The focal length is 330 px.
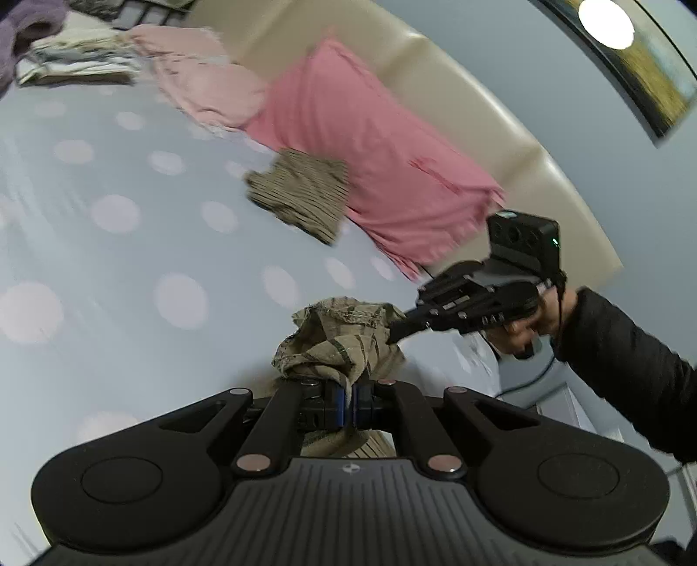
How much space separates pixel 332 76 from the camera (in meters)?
0.721

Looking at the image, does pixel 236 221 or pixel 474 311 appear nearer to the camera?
pixel 474 311

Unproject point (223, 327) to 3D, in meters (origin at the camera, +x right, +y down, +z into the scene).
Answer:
(-0.153, 0.046, 0.360)

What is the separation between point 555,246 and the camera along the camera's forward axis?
10.75 inches

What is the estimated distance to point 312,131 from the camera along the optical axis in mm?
760

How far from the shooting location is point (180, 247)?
386 mm

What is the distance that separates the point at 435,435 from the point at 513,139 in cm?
85.7

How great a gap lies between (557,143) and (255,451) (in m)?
1.062

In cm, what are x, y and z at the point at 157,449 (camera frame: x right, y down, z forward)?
(-4.4, 3.6, 5.7)

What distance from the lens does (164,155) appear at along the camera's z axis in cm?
46.8

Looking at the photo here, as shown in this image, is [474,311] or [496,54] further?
[496,54]

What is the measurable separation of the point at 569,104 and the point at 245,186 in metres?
0.946

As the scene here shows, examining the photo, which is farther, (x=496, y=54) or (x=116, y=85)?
(x=496, y=54)

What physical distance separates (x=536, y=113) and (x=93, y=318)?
1104 mm

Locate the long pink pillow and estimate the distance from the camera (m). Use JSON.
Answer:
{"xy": [374, 152], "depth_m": 0.733}

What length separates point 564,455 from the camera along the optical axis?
0.053 metres

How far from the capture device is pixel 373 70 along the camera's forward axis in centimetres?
76.1

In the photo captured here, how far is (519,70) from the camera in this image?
2.386ft
